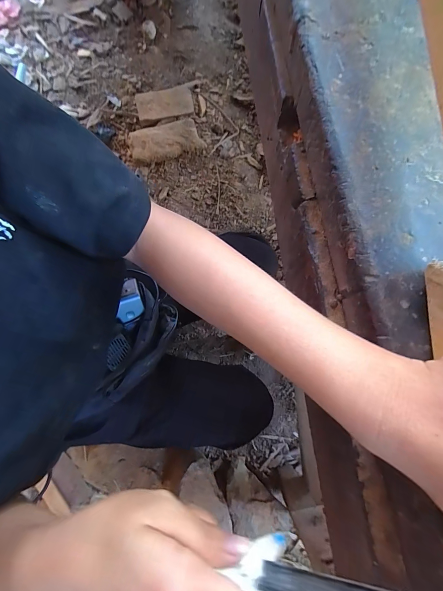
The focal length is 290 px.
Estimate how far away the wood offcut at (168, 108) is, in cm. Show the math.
Endpoints: (137, 111), (192, 98)
Actual size ≈ 17.2 cm
Apparent size = sqrt((192 - 137)^2 + (111 - 98)^2) = 57 px
Depth = focal length * actual size / apparent size = 290 * 17.2 / 57 = 87.5 cm
